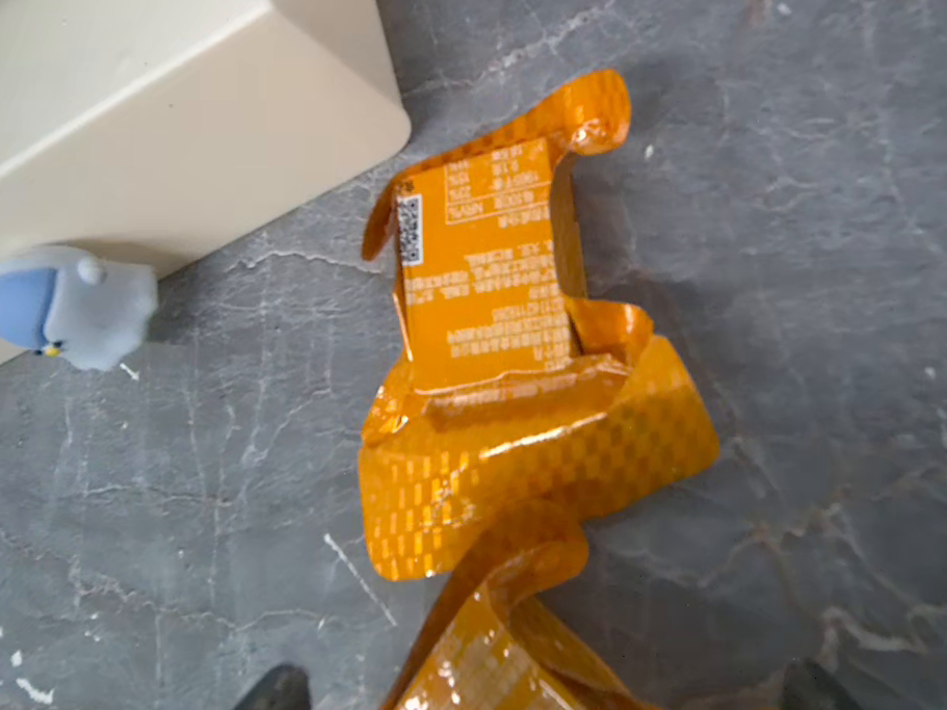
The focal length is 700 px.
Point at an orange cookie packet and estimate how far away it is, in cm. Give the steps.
Pixel: (536, 401)
Endpoints: (454, 150), (545, 504)
Size in pixels = √((545 − 454)² + (504 − 150)²) = 366 px
Actual size ≈ 6.3 cm
Depth = focal length × actual size ÷ size in pixels = 700 × 6.3 ÷ 366 = 12.0 cm
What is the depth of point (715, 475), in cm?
12.0
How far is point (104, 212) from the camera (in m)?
0.152
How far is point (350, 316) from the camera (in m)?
0.158
